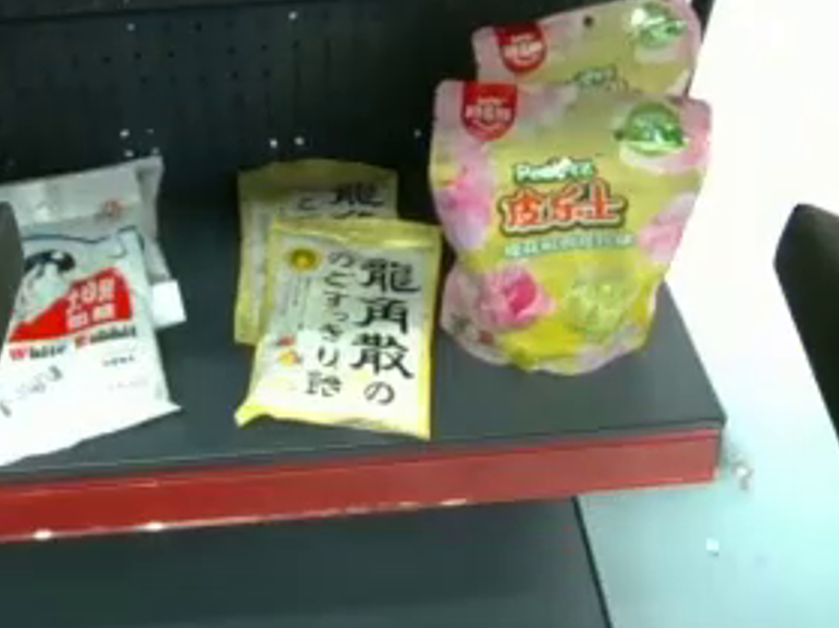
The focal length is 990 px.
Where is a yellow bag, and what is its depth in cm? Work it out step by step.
Location: (353, 268)
Edge pixels: (264, 317), (432, 331)
Apparent size = √((432 − 264)² + (331 − 317)²) = 169 px
True size ≈ 12.0 cm
Depth = focal length × true size / apparent size = 990 × 12.0 / 169 = 70.3 cm
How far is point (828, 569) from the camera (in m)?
1.14
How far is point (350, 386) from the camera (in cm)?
67.6
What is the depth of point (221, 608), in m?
1.00
